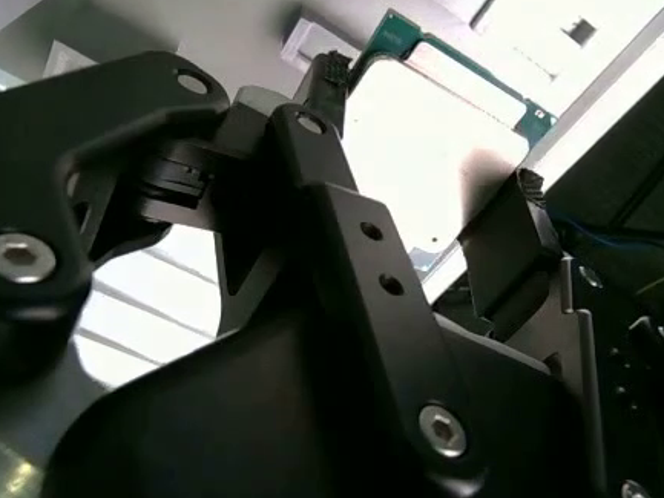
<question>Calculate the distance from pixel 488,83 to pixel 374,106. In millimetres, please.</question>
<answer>29</answer>
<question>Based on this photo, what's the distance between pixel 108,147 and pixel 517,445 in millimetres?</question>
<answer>72</answer>
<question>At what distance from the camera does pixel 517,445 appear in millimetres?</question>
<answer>82</answer>
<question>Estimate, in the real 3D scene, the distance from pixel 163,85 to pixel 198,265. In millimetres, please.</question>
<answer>232</answer>
